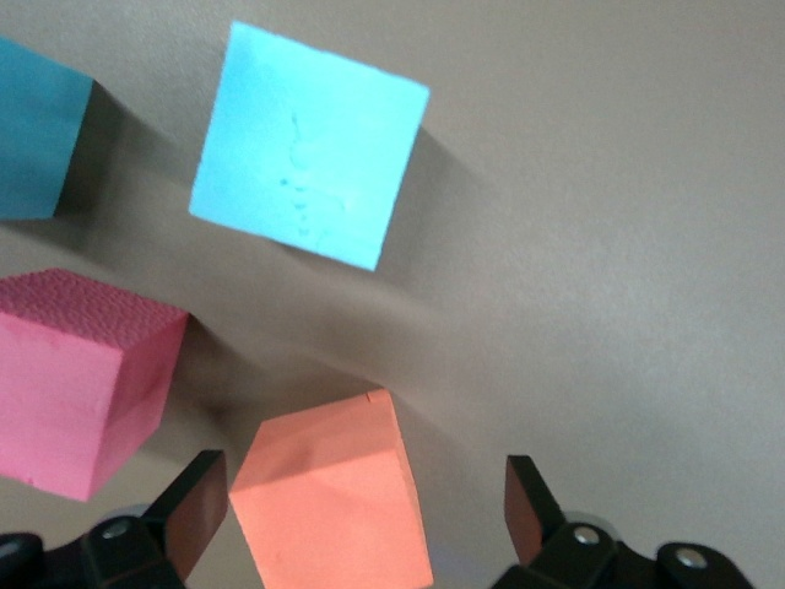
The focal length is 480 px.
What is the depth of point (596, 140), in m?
0.206
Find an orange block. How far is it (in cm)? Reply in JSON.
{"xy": [323, 496], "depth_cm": 16.9}
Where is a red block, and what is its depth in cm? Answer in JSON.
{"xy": [88, 349], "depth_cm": 15.5}
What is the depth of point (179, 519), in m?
0.119
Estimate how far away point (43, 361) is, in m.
0.154
